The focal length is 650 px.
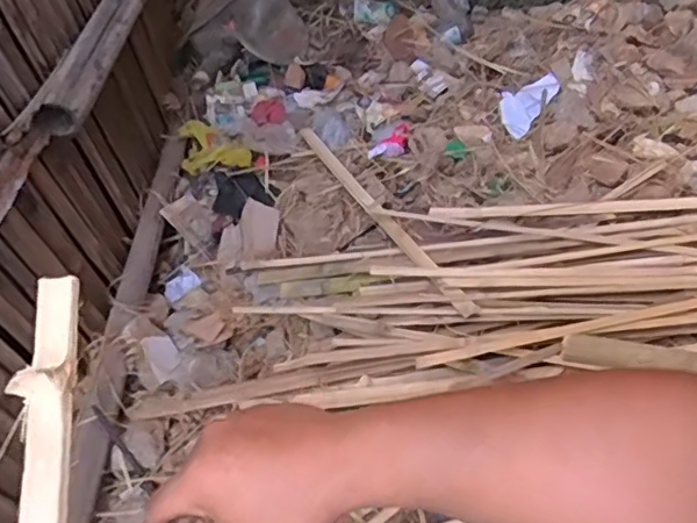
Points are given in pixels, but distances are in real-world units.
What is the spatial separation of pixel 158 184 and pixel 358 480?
0.948 meters

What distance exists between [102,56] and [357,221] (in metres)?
0.464

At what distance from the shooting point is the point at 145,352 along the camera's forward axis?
944 mm

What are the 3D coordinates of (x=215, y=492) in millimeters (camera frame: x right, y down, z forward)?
(-73, 129, 378)

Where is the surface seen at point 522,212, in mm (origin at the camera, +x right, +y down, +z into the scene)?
(288, -82, 1054)

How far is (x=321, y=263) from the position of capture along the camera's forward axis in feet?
3.381

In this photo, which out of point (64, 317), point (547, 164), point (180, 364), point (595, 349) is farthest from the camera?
point (547, 164)

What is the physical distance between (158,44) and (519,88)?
0.740m

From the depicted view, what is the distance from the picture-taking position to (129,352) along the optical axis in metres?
0.932

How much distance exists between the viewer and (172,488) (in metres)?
0.386

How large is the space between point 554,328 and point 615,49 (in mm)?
719

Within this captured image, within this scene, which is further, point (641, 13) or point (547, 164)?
point (641, 13)

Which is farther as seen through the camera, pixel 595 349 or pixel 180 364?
pixel 180 364

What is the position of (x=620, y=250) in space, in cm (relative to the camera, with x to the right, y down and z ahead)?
(40.7, -1.6, 94.4)

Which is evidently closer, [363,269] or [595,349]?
[595,349]

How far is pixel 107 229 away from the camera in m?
1.046

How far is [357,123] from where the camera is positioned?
4.091 ft

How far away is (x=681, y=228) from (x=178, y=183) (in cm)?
86.5

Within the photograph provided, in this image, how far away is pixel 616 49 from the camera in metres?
1.284

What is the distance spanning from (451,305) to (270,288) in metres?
0.292

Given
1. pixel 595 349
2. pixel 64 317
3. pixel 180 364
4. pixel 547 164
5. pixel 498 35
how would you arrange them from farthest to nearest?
pixel 498 35, pixel 547 164, pixel 180 364, pixel 595 349, pixel 64 317

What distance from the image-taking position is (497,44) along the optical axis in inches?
51.94

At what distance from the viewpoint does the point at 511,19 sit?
4.701ft
